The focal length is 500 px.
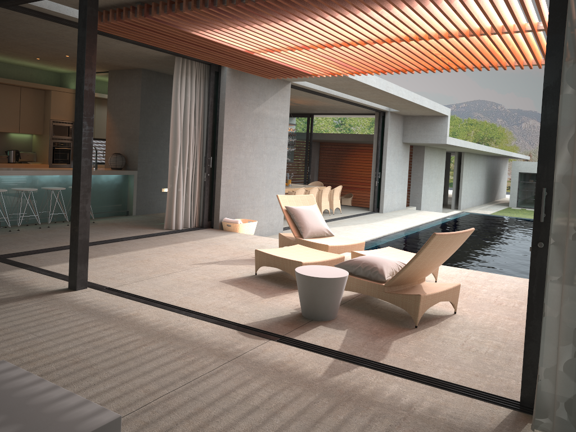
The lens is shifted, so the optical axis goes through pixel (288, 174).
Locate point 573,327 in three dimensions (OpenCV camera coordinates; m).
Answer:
(1.38, 0.74, 2.40)

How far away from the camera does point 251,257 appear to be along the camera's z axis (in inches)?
262

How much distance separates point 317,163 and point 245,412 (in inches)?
773

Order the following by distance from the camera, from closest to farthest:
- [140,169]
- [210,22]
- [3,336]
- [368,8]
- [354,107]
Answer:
[3,336] → [368,8] → [210,22] → [140,169] → [354,107]

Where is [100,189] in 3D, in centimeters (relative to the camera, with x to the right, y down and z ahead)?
(-357, 29, 947)

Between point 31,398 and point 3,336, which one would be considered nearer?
point 31,398

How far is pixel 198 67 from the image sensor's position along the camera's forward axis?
8.79m

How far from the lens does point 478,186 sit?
29.1 m

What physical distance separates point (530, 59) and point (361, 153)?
14.5m

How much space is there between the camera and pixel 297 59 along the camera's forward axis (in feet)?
23.5

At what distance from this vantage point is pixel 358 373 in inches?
126

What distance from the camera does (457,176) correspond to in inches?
1022

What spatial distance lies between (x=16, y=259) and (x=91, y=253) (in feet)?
2.79

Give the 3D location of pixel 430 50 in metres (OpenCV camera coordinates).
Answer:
(1.77, -1.53, 6.16)

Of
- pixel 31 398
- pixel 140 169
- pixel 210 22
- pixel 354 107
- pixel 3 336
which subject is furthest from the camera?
pixel 354 107

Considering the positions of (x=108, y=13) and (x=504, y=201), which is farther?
(x=504, y=201)

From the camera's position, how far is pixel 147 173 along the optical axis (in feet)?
33.5

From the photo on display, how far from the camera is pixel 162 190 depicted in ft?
34.8

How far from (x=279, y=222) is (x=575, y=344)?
841 cm

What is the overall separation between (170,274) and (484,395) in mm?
3559

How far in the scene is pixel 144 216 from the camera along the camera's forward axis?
9.97 metres

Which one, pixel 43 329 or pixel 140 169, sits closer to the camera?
pixel 43 329

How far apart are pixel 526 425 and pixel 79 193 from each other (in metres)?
3.95
